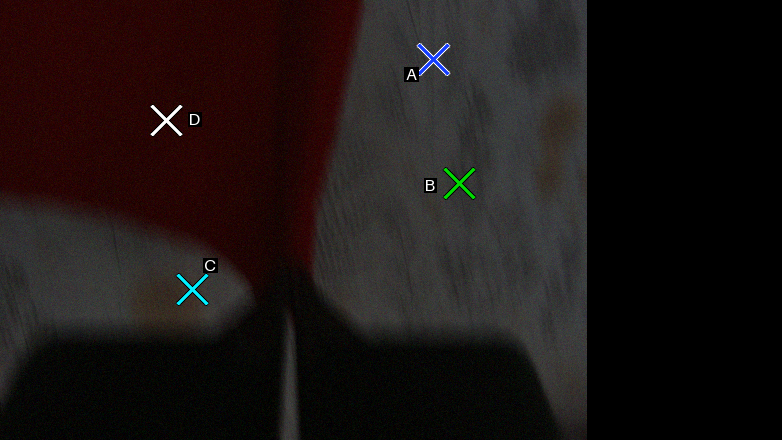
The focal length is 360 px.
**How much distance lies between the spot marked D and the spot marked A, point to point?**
17.4 cm.

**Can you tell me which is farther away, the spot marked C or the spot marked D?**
The spot marked C.

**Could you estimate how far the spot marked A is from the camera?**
23.5 cm.

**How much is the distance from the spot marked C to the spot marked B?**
20.3 cm.

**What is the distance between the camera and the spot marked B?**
26.2 cm.

